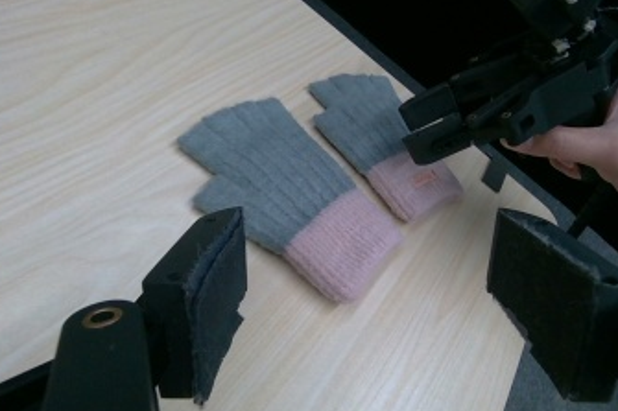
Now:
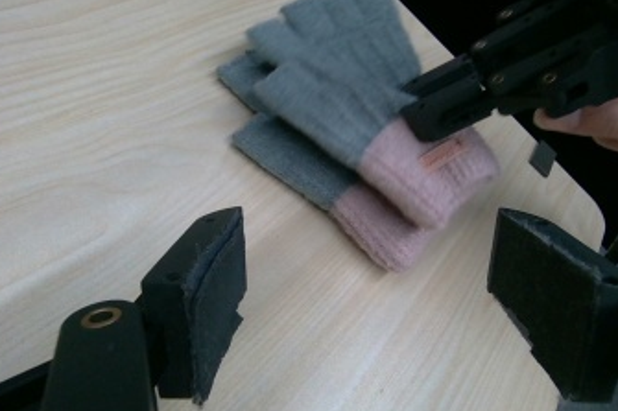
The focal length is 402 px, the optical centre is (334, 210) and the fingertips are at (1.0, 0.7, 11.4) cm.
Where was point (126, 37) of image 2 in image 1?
[97, 122]
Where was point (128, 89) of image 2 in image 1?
[100, 169]
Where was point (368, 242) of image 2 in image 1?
[317, 280]
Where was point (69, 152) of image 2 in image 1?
[53, 233]
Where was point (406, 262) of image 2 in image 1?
[350, 295]
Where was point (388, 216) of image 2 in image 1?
[333, 255]
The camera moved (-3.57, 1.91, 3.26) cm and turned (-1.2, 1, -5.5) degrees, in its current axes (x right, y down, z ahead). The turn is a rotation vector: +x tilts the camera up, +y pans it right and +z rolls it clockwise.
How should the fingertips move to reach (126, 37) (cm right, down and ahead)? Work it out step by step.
In image 1: (97, 122)
Lens distortion: small
Corrected for the turn = (97, 122) rotated by (1.2, -1, 5.5) degrees = (96, 89)
Parallax in y = 89 - 37 = 52 px
Pixels from centre = 89 - 210 = -121 px
Depth = (focal length · move down - pixels from centre · move ahead) / parallax = (402 · 1.91 - (-121) · 3.26) / 52 = (767.82 - (-394.46)) / 52 = 1162.28 / 52 = 22.4 cm
Right of the camera = (x - centre x) · depth / focal length = (126 - 334) · 22.4 / 402 = -11.6 cm
Down from the camera = (y - centre y) · depth / focal length = (37 - 210) · 22.4 / 402 = -9.6 cm
Offset = (right, down, depth) - fingertips = (-11.6, -9.6, 22.4) - (1.0, 0.7, 11.4) = (-12.6, -10.3, 11.0) cm
Between the fingers? no
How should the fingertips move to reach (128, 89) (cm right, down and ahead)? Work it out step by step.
In image 1: (100, 169)
Lens distortion: small
Corrected for the turn = (100, 169) rotated by (1.2, -1, 5.5) degrees = (95, 137)
Parallax in y = 137 - 89 = 48 px
Pixels from centre = 137 - 210 = -73 px
Depth = (focal length · move down - pixels from centre · move ahead) / parallax = (402 · 1.91 - (-73) · 3.26) / 48 = (767.82 - (-237.98)) / 48 = 1005.8 / 48 = 21.0 cm
Right of the camera ≈ -10.9 cm
Down from the camera ≈ -6.4 cm
Offset = (right, down, depth) - fingertips = (-10.9, -6.4, 21.0) - (1.0, 0.7, 11.4) = (-11.9, -7.1, 9.6) cm
Between the fingers? no
